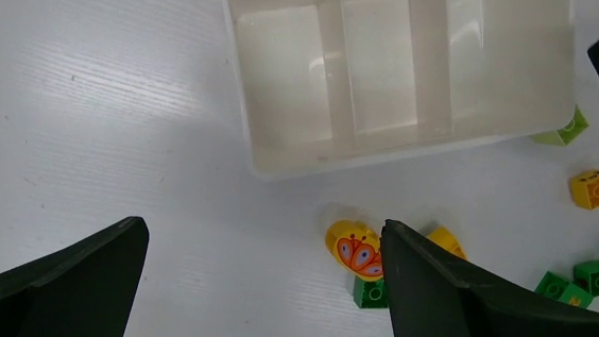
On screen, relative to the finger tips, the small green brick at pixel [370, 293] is lower.
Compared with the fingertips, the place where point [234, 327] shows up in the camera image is lower.
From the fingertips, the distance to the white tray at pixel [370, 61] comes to 28.8 cm.
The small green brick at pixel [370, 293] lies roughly 30.2 cm from the fingertips.
